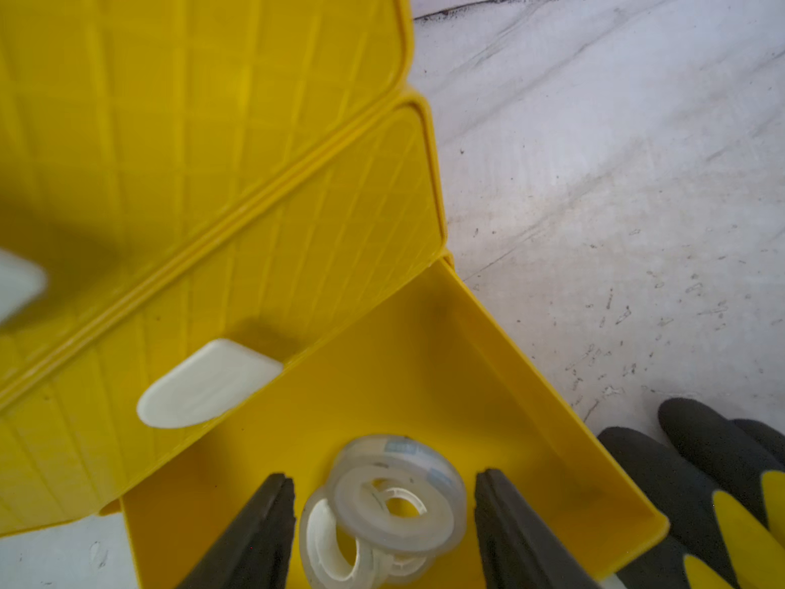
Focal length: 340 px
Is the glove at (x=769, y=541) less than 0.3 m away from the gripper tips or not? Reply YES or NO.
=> YES.
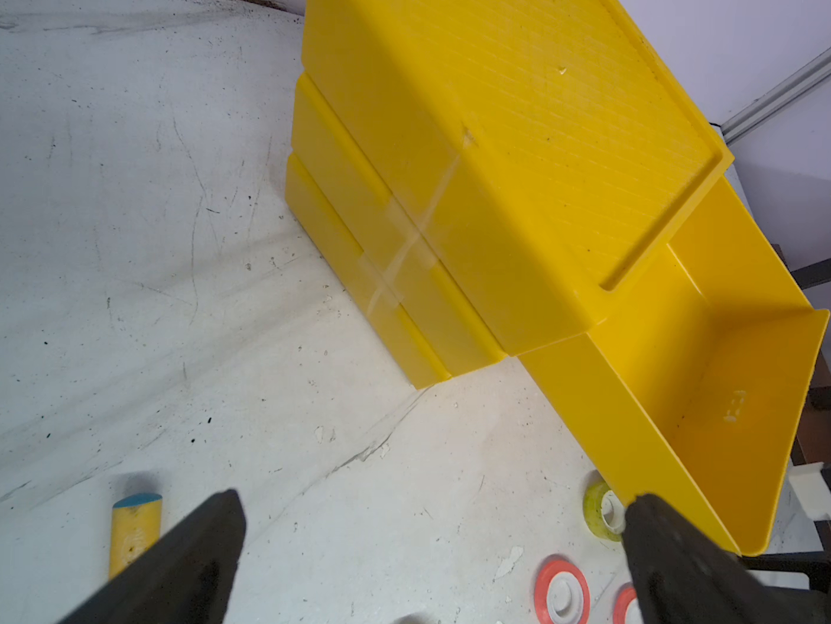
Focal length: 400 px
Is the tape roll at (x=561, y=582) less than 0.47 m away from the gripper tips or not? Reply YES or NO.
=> YES.
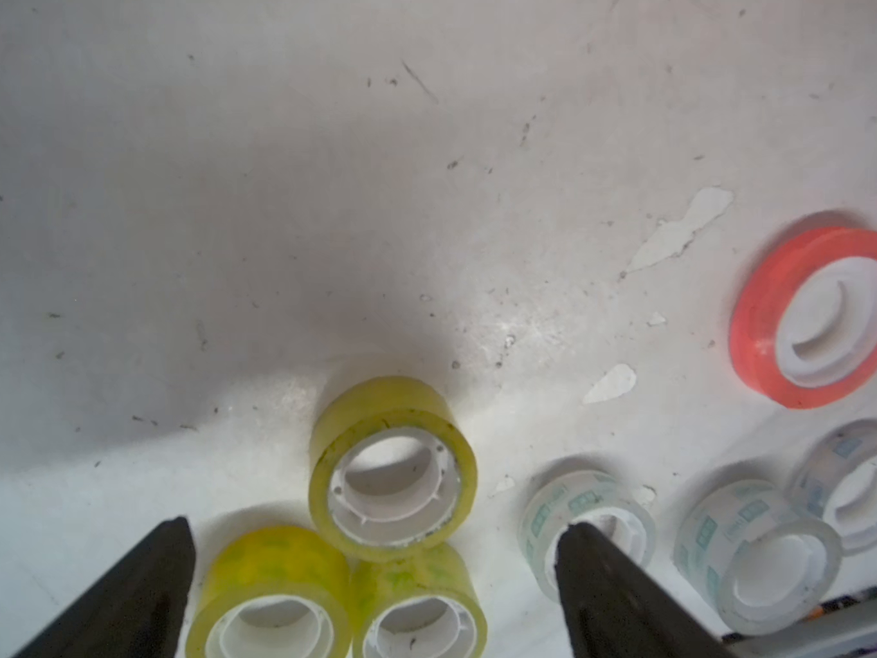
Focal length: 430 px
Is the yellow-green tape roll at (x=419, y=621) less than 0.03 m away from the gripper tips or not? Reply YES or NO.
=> NO.
